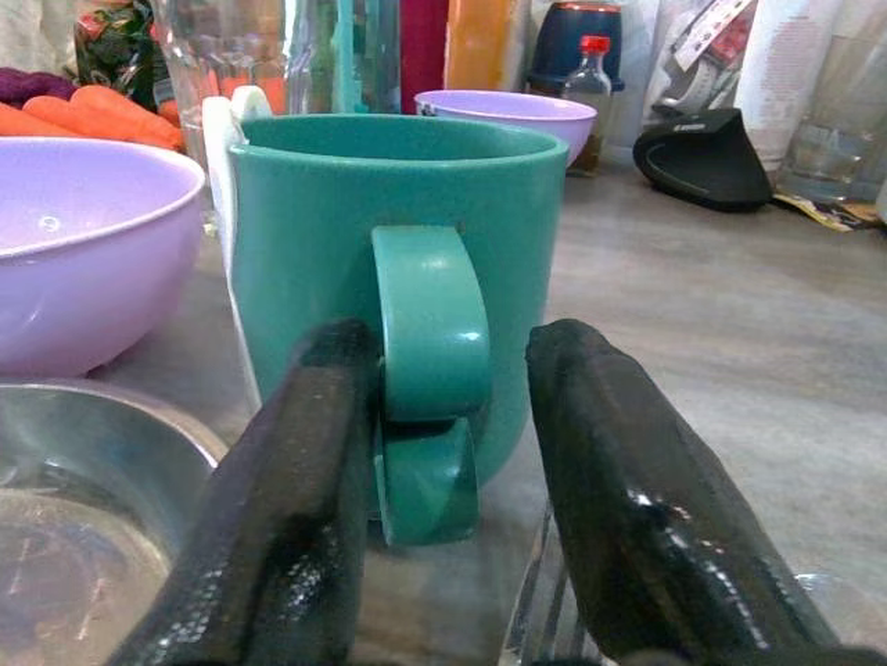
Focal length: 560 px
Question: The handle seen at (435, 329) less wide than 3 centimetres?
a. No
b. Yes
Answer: b. Yes

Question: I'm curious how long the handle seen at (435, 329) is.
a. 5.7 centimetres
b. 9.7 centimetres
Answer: a. 5.7 centimetres

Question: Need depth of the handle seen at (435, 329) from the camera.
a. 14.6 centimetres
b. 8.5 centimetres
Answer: b. 8.5 centimetres

